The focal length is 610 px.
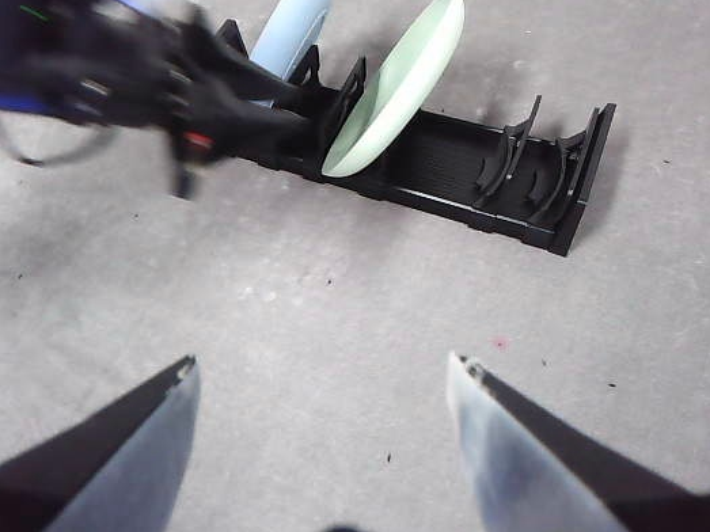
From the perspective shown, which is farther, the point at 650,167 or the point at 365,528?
the point at 650,167

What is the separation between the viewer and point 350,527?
17.82 inches

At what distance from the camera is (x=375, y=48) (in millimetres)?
712

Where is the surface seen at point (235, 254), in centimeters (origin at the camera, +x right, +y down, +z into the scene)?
(-11.4, -1.1, 58.0)

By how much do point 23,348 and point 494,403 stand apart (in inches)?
21.34

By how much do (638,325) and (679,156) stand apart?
0.19 metres

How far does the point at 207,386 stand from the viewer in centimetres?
51.4

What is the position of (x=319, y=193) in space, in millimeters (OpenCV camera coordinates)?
(-35, -73, 611)

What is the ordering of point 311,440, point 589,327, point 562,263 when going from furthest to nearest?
point 562,263 > point 589,327 > point 311,440

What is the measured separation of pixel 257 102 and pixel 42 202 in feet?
1.05

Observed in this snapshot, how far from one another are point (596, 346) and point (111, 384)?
1.335 ft

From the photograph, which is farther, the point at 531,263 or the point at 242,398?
the point at 531,263

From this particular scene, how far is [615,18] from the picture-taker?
0.70 meters

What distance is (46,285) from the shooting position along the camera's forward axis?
575mm

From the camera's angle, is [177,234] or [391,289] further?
[177,234]

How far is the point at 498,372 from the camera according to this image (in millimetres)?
506

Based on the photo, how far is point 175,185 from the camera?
0.44 metres

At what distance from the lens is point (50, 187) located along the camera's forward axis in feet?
2.09

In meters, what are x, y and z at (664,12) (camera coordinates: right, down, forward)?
(0.351, -0.288, 0.704)

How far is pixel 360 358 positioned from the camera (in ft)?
1.70

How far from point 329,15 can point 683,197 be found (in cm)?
44.8

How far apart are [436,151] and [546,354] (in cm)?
23.0

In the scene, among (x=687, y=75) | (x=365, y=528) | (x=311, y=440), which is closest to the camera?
(x=365, y=528)
